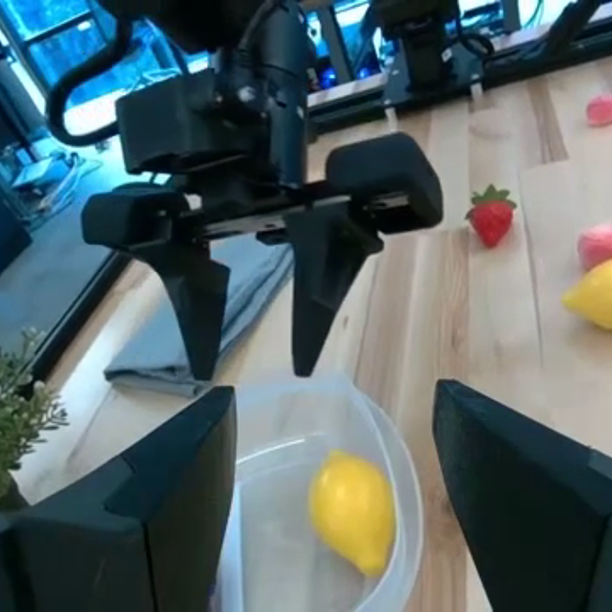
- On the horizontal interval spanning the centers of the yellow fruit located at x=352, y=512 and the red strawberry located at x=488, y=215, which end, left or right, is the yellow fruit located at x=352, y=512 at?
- Left.
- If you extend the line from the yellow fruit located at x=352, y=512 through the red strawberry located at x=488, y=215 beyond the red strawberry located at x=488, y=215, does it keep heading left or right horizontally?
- Right.
